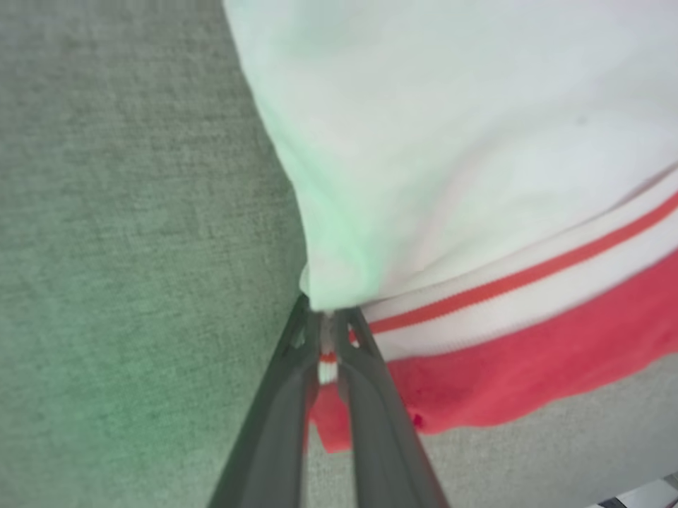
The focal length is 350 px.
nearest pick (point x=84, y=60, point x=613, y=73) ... Point x=84, y=60.
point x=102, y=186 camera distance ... 7 cm.
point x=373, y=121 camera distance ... 8 cm.
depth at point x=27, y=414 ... 8 cm.
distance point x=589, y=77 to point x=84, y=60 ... 11 cm.
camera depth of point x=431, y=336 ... 10 cm.
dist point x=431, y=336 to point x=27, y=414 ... 11 cm.
